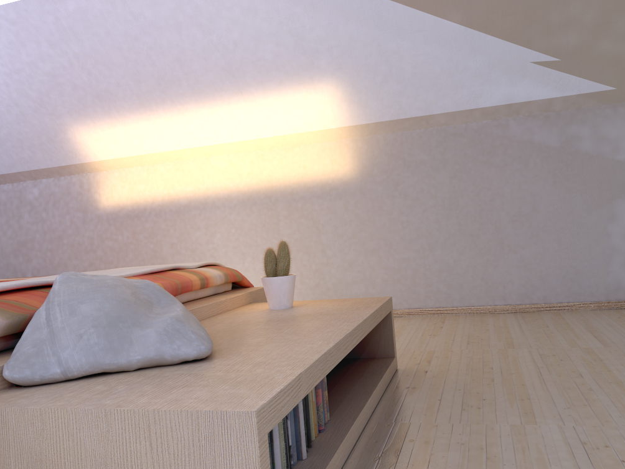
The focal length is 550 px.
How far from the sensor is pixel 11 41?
3.67m

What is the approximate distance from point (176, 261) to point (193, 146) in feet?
2.89

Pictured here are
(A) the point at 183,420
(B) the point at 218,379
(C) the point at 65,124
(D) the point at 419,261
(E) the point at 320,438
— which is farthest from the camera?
(C) the point at 65,124

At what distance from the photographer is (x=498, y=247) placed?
3534mm

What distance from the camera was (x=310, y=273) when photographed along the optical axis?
3.90 m

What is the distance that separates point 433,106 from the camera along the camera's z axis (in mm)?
3527

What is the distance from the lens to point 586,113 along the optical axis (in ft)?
11.1

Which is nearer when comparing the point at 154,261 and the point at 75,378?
the point at 75,378

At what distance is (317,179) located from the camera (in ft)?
12.7

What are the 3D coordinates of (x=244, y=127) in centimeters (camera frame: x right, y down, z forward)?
(-48, -75, 387)

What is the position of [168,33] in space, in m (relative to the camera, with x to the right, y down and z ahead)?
(-0.90, -1.26, 3.46)

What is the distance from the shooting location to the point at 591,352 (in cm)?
233

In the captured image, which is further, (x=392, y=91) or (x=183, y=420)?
(x=392, y=91)

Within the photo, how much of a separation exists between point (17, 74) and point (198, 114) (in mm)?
1299

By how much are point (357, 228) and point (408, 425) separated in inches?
88.0

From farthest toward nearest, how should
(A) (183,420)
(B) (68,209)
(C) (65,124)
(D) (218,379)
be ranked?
(B) (68,209)
(C) (65,124)
(D) (218,379)
(A) (183,420)

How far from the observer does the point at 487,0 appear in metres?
3.02

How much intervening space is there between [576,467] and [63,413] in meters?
1.12

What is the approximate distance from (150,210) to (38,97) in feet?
3.67

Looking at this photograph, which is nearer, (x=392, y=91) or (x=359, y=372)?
(x=359, y=372)

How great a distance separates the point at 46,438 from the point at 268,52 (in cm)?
286

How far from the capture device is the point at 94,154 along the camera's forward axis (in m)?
4.27

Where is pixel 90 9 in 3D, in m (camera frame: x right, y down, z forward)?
(-1.38, -1.40, 3.42)
